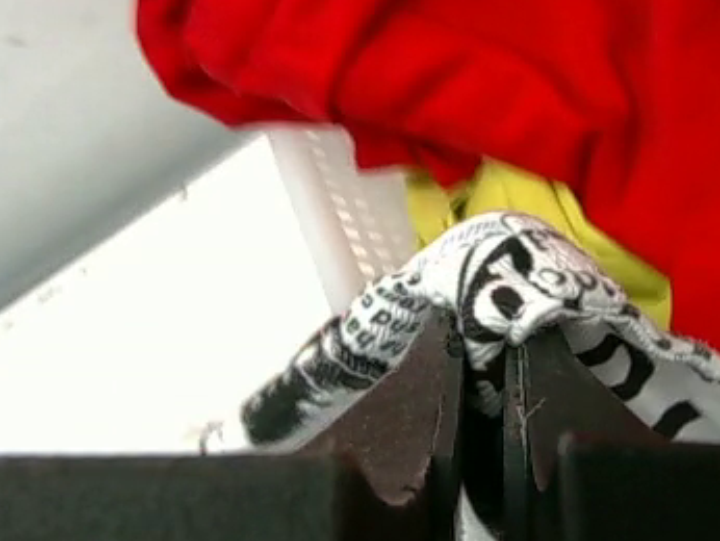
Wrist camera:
Between point 273,286 and point 356,175, how far is it?
A) 5.9 in B) 3.4 in
A) 5.9 in
Between point 558,417 and point 130,469, how far is it?
A) 1.0 in B) 1.6 in C) 2.4 in D) 3.7 in
C) 2.4 in
Between point 134,404 and point 267,105, how far is it?
A) 11.0 in B) 19.9 in C) 6.1 in D) 3.4 in
A) 11.0 in
